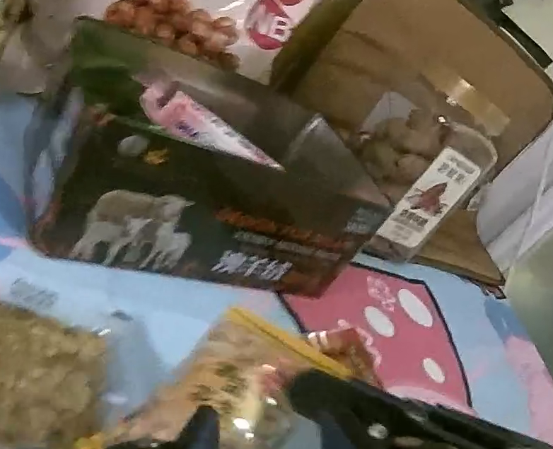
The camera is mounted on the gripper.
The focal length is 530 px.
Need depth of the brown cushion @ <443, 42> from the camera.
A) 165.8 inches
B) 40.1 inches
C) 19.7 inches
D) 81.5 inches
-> C
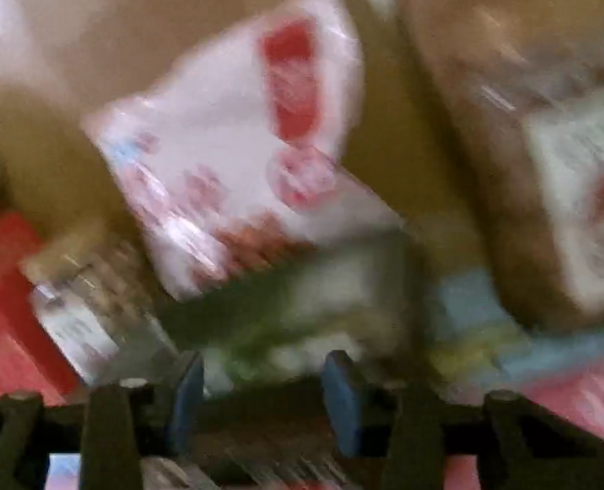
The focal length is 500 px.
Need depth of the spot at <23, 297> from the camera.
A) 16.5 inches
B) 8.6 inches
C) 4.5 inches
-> A
